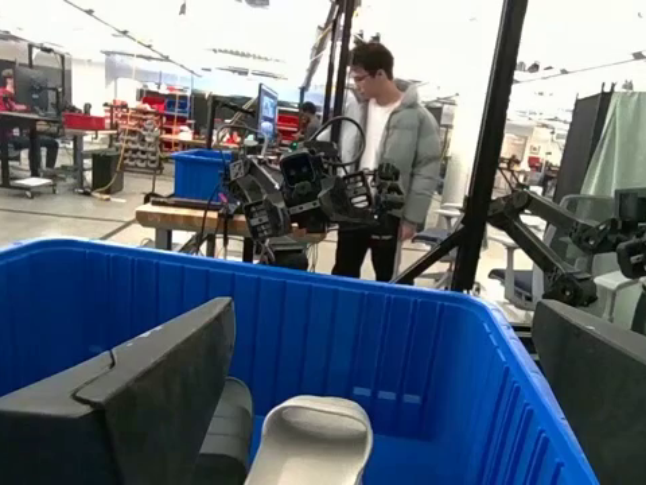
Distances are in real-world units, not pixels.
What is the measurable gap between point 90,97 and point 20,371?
5.712 meters

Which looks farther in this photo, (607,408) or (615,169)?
(615,169)

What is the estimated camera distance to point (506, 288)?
260.5cm

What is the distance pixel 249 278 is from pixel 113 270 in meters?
0.185

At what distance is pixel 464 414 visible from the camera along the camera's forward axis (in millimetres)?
430

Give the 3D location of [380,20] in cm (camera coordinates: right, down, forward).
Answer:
(62.5, -239.4, 468.0)

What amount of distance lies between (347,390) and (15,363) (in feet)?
1.334

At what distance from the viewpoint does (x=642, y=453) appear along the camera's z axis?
0.068 metres

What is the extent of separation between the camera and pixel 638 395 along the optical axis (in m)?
0.069

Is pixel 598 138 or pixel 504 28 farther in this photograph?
pixel 598 138

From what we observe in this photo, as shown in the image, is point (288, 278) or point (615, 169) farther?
point (615, 169)

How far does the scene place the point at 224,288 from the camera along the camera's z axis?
0.572m

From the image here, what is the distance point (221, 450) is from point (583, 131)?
3436mm

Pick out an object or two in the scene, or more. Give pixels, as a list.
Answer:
- grey slide [312, 438]

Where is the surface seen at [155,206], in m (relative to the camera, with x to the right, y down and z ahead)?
(-0.680, -0.145, 1.834)

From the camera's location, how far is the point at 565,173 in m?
3.137

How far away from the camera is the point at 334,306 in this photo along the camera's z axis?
0.542 metres

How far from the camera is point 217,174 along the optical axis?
2.058 meters
